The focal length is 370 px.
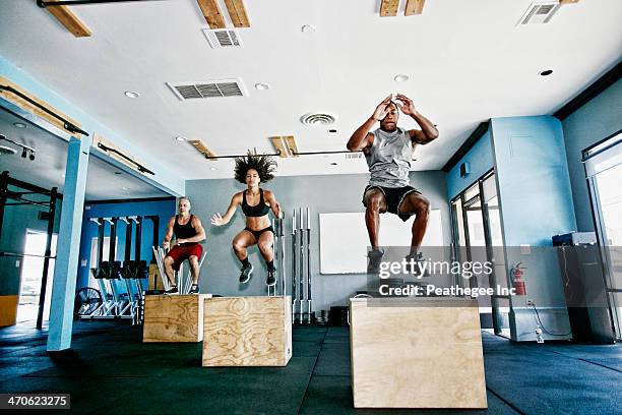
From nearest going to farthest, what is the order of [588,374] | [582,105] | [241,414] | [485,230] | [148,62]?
1. [241,414]
2. [588,374]
3. [148,62]
4. [582,105]
5. [485,230]

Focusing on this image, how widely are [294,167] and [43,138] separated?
15.3 feet

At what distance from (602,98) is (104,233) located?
37.5 ft

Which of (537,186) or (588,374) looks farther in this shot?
(537,186)

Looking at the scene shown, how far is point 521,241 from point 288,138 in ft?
13.6

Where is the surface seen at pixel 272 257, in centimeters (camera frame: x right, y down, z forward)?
(-39, 51, 375)

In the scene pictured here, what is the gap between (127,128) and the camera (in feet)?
20.0

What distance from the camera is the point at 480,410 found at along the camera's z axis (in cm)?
219

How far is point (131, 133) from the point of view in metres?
6.33

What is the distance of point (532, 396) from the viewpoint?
250cm

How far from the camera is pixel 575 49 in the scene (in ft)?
13.7

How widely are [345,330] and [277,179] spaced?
154 inches

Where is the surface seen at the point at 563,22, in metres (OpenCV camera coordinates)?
(2.59, -1.89, 3.76)

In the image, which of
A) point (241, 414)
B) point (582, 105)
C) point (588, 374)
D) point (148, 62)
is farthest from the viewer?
point (582, 105)

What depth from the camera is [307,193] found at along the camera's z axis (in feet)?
28.9

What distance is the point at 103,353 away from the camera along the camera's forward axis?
174 inches

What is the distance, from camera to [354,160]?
777cm

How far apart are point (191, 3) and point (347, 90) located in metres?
2.31

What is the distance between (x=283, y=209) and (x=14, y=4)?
20.0 feet

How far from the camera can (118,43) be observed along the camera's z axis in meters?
3.96

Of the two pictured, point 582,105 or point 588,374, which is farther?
point 582,105

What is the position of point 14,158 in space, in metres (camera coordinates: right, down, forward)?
(-5.83, -0.97, 7.21)

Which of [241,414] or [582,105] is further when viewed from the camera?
[582,105]
